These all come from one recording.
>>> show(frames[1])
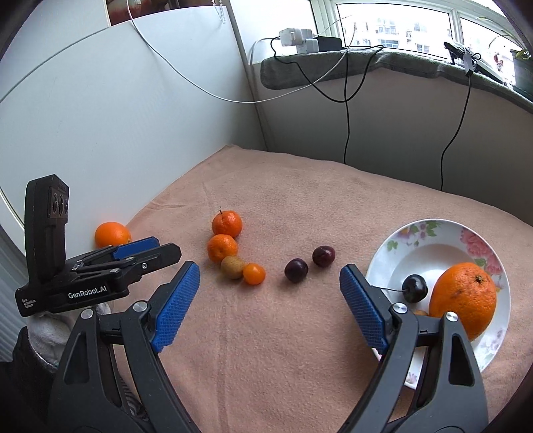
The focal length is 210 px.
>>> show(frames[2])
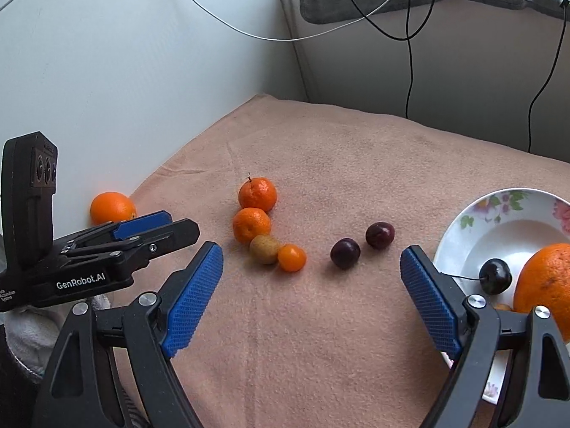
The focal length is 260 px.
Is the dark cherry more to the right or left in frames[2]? Right.
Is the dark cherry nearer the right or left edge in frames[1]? Right.
